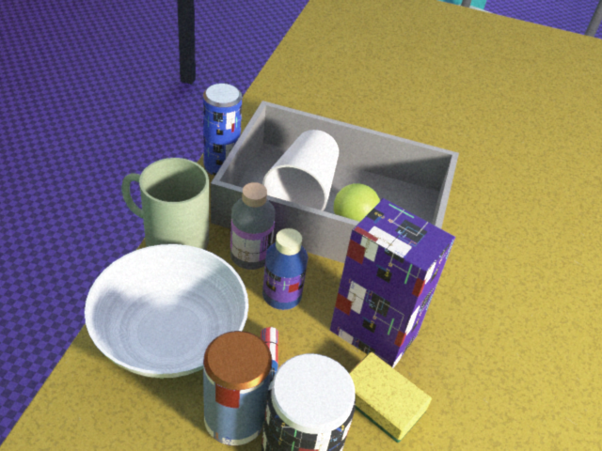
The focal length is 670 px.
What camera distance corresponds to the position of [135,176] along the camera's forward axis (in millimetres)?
838

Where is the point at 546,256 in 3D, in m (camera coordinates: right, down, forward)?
(0.343, 0.044, 0.943)

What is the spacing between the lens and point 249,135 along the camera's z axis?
0.961m

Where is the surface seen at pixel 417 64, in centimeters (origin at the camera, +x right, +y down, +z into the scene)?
(21.8, -30.3, 126.2)

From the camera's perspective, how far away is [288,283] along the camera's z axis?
2.613ft

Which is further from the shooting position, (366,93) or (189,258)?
(366,93)

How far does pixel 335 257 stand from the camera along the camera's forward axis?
0.896 meters

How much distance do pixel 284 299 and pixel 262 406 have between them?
17.5cm

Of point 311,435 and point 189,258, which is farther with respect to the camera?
point 189,258

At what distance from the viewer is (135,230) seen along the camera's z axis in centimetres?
194.6

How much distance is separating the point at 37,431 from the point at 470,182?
698mm

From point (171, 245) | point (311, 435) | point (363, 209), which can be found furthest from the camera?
point (363, 209)

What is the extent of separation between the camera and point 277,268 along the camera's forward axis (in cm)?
78.2

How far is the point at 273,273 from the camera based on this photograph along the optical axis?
79.1cm

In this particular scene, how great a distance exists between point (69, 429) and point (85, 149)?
1610 millimetres

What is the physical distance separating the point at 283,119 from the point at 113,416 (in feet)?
1.647

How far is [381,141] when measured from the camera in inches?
38.69
